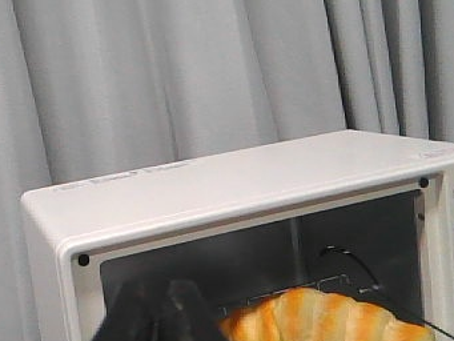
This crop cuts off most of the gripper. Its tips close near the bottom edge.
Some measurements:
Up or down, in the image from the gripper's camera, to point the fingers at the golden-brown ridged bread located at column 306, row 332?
Down.

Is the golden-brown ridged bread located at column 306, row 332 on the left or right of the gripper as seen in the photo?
Right.

